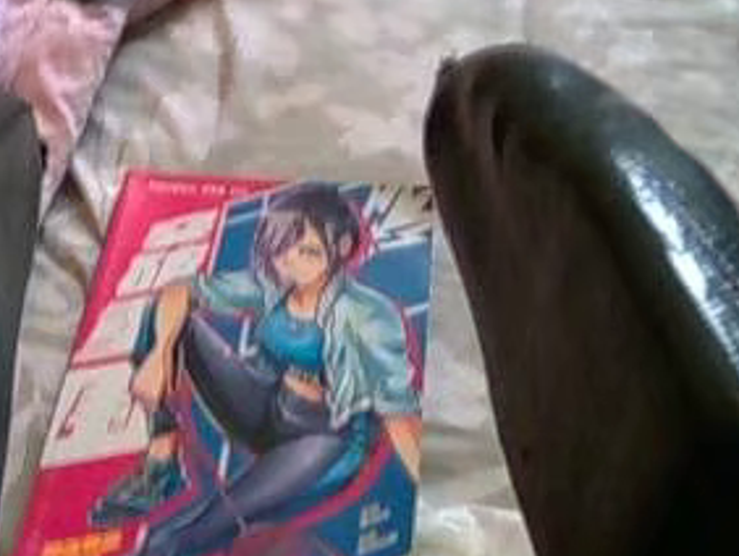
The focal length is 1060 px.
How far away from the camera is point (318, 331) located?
44.5 centimetres

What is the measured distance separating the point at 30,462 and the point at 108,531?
0.046 m

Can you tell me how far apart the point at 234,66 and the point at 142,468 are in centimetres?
24.1

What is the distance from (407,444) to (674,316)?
1.161 ft

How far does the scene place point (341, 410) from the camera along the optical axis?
0.422 meters

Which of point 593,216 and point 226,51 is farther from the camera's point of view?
point 226,51

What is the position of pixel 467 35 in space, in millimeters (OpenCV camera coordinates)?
(52, -133, 583)

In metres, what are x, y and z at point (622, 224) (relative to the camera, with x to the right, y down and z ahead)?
(0.015, -0.003, 0.068)

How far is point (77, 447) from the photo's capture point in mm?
407

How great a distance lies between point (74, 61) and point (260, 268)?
14.9cm

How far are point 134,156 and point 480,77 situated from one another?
1.451 ft

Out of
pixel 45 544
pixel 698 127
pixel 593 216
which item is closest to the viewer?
pixel 593 216

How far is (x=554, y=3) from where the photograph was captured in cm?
60.4

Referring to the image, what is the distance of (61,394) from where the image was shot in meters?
0.420

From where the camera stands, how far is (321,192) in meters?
0.491

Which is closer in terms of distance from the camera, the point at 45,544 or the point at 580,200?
the point at 580,200

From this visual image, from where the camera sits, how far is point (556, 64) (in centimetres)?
8.5

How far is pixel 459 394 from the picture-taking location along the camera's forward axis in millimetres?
441

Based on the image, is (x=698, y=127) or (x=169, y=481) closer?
(x=169, y=481)

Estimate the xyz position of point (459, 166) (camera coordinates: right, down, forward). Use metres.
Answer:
(0.008, -0.010, 0.094)

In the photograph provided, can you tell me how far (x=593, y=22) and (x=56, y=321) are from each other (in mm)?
338

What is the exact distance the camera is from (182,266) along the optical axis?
18.19 inches

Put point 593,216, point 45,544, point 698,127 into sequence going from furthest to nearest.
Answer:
point 698,127 → point 45,544 → point 593,216
